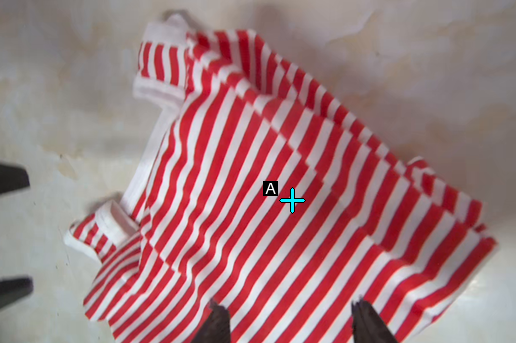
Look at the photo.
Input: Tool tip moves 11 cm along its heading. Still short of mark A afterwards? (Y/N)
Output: N
